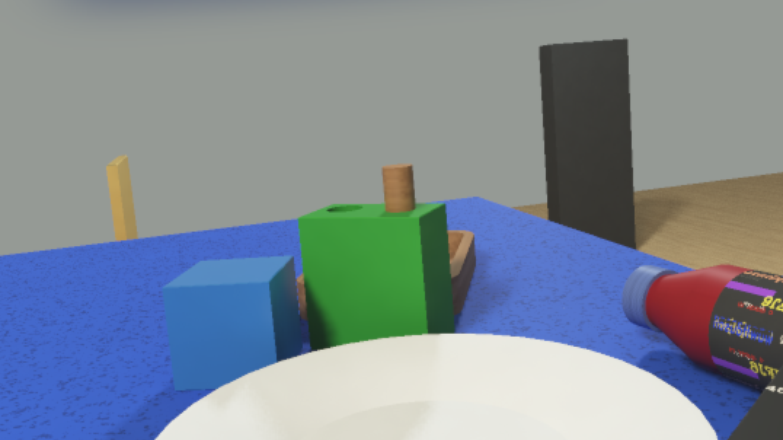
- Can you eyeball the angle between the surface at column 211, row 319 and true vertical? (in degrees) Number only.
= 0
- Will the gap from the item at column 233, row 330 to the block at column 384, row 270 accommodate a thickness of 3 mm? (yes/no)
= yes
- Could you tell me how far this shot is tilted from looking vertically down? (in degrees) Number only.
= 80
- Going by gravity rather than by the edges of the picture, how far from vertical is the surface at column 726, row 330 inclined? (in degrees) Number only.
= 13
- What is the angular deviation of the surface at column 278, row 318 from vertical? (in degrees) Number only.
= 1
